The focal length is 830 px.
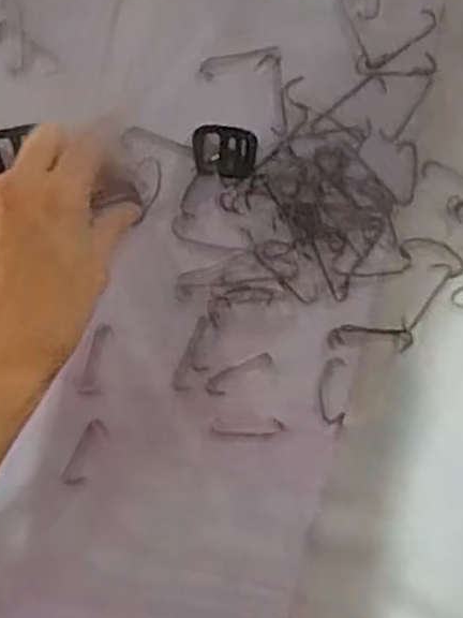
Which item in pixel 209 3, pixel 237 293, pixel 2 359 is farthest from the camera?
pixel 237 293

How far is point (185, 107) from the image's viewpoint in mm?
419

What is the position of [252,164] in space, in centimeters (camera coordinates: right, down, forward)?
(1.1, -7.5, 42.9)

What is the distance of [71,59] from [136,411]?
19.1cm

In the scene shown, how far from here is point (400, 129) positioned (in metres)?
0.43

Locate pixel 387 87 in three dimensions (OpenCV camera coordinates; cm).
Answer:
(8.1, -11.5, 42.6)

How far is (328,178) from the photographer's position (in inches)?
17.15

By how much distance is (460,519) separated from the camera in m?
0.49

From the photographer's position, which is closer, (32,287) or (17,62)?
(32,287)

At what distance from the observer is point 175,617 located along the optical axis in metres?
0.49

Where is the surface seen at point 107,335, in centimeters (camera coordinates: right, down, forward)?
(-6.7, 1.4, 44.9)

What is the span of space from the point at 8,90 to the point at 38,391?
16.3 centimetres

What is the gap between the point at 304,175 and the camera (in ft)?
1.42

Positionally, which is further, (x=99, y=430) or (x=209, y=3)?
(x=99, y=430)

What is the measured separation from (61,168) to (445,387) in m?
0.25

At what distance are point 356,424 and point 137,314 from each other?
5.39 inches

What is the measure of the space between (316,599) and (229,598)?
5.1cm

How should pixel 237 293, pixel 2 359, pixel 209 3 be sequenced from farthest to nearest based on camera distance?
pixel 237 293
pixel 209 3
pixel 2 359

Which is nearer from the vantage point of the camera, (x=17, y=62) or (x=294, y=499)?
(x=17, y=62)

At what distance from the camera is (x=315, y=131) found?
429 mm

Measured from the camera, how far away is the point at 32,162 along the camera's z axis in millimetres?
362

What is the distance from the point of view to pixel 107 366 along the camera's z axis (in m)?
0.45

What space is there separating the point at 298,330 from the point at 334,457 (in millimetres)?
77
